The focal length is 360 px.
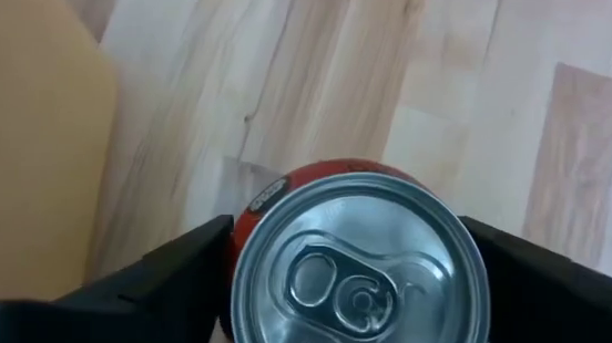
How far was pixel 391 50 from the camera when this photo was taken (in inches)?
8.56

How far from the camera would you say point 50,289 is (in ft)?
0.507

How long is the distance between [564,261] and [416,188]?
3.3cm

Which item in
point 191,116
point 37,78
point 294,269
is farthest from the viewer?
point 191,116

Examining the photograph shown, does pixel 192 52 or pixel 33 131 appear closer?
pixel 33 131

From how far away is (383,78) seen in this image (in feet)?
0.706

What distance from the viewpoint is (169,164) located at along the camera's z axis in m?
0.204

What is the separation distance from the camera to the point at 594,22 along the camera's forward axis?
8.80 inches

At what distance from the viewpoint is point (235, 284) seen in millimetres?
79

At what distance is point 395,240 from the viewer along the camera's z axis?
8.6 cm

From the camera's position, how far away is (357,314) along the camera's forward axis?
0.273 feet

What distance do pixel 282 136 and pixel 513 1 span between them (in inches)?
6.72

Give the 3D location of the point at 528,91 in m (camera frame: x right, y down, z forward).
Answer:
(0.136, -0.049, 0.217)

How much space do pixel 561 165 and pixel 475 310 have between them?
176 millimetres

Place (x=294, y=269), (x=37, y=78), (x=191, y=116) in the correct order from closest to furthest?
(x=294, y=269) < (x=37, y=78) < (x=191, y=116)

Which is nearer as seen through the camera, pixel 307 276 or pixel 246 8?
pixel 307 276

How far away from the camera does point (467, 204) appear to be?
0.208 metres

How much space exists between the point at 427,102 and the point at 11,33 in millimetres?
194

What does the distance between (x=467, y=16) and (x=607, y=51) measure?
0.298 ft

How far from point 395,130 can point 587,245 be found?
0.428 ft

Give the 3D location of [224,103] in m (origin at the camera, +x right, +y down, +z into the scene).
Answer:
(-0.047, -0.040, 0.210)

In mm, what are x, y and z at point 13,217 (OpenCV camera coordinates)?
(-99, 16, 121)

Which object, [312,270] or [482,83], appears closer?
[312,270]
